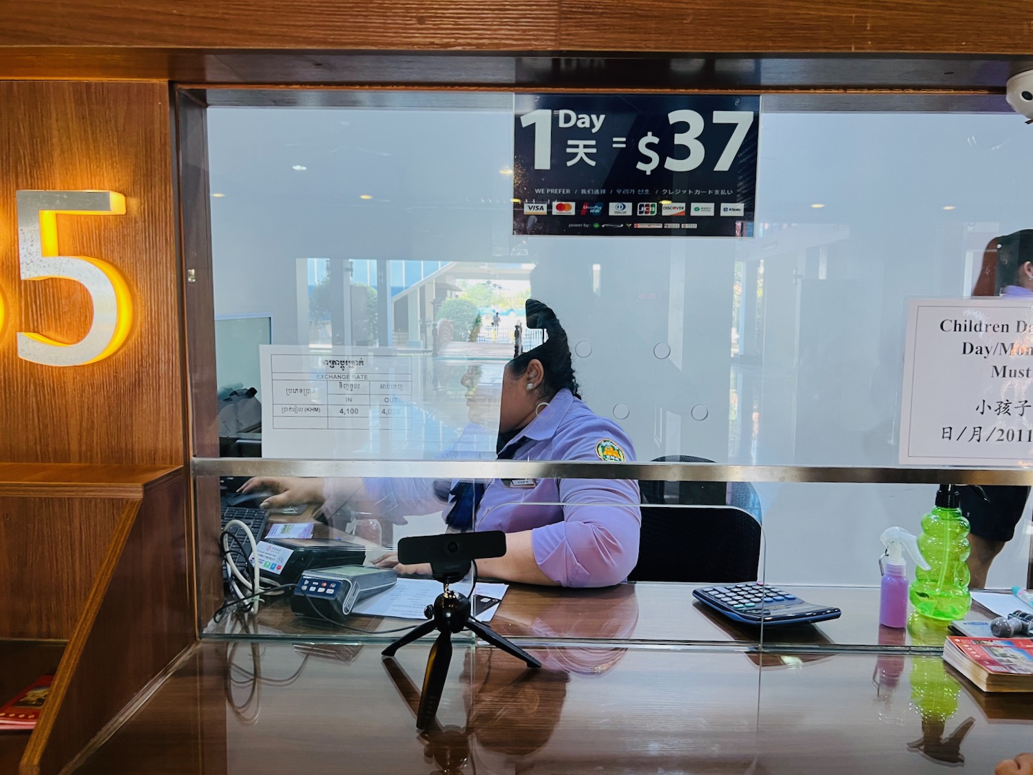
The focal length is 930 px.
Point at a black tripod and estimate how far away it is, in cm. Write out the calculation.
Position in the image: (441, 650)
Endpoints: (419, 729), (468, 563)
Apparent size = √((468 - 419)² + (729 - 563)²) = 173 px
True size ≈ 17.5 cm
Distance from the camera = focal length × true size / apparent size = 930 × 17.5 / 173 = 94.1 cm
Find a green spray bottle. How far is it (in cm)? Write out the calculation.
Position in the image: (943, 560)
Endpoints: (940, 619), (947, 485)
Apparent size = √((947 - 940)² + (619 - 485)²) = 134 px
True size ≈ 15.7 cm
Distance from the camera = focal length × true size / apparent size = 930 × 15.7 / 134 = 109.0 cm
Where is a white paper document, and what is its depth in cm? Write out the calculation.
Position in the image: (423, 594)
Endpoints: (351, 610), (506, 589)
Apparent size = √((506 - 351)² + (610 - 589)²) = 156 px
True size ≈ 18.4 cm
Distance from the camera = focal length × true size / apparent size = 930 × 18.4 / 156 = 109.7 cm
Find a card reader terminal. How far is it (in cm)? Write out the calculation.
Position in the image: (338, 590)
Endpoints: (290, 603), (396, 574)
Apparent size = √((396 - 290)² + (603 - 574)²) = 110 px
True size ≈ 12.6 cm
Distance from the camera = focal length × true size / apparent size = 930 × 12.6 / 110 = 106.5 cm
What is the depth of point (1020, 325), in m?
1.010
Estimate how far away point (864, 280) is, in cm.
104.9
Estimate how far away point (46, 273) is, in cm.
97.3
